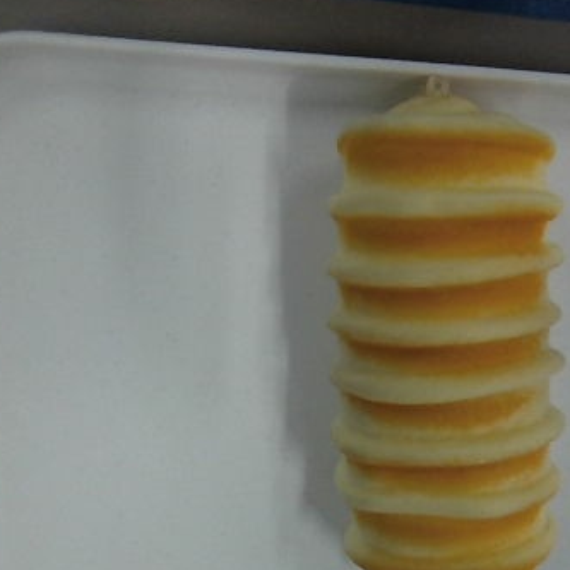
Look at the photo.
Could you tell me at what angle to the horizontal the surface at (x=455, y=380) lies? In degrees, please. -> 17°.
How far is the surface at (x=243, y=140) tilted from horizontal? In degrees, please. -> 1°.
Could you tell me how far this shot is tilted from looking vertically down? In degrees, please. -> 10°.
